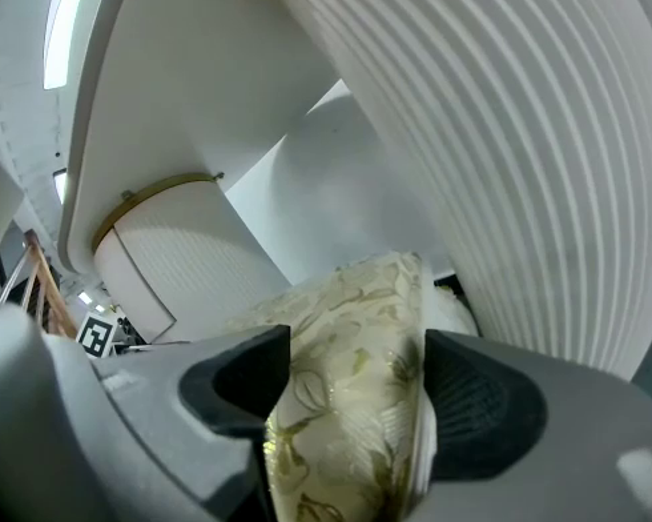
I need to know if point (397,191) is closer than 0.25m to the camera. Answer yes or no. no
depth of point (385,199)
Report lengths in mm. 542mm
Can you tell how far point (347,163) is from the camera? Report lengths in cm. 52.9cm
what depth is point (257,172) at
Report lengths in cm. 68.7cm
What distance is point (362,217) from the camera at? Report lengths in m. 0.609m
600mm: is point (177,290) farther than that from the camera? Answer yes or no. no
